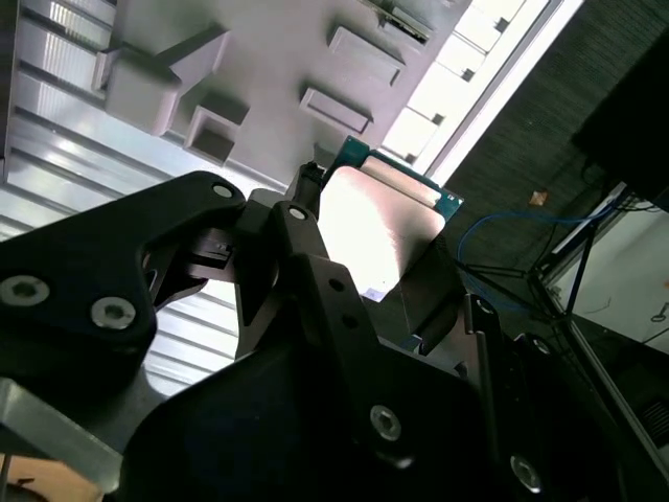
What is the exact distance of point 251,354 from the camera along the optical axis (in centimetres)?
7.6

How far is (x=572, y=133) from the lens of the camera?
118.7 cm

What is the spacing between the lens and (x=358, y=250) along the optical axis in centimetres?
15.0

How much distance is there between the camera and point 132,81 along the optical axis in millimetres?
185

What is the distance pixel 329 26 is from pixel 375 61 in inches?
1.61

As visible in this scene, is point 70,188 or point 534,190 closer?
point 70,188

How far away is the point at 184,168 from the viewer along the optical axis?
0.366 meters

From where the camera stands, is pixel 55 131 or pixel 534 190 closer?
pixel 55 131

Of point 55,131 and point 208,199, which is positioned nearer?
point 208,199

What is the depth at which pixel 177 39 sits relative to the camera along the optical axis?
30.1 centimetres

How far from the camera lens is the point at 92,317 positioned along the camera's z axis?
0.061 meters

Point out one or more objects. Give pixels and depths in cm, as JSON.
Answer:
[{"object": "cpu", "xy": [382, 225], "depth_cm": 14.8}]

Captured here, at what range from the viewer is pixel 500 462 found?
6.7 centimetres

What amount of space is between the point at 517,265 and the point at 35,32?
4.788 feet

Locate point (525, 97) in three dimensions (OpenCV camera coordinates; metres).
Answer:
(0.529, -0.417, 1.132)

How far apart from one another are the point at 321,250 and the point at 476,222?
4.410ft

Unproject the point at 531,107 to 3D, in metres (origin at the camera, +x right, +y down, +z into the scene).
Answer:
(0.553, -0.396, 1.148)

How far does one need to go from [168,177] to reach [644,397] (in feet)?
6.263
